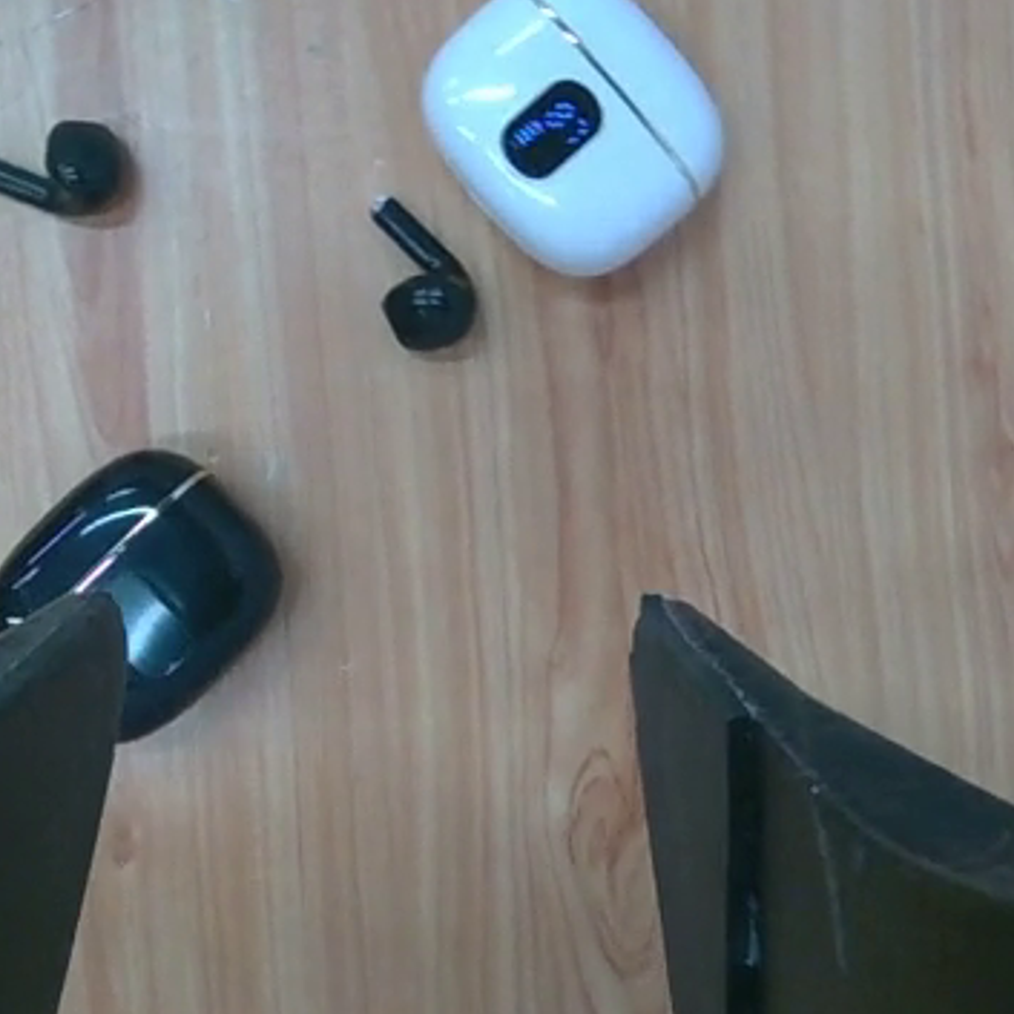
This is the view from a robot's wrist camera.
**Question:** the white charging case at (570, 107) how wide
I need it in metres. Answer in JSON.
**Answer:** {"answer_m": 0.05}

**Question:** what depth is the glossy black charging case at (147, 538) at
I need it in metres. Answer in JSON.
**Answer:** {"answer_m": 0.23}

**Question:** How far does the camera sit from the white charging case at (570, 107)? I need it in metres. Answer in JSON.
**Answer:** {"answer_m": 0.22}

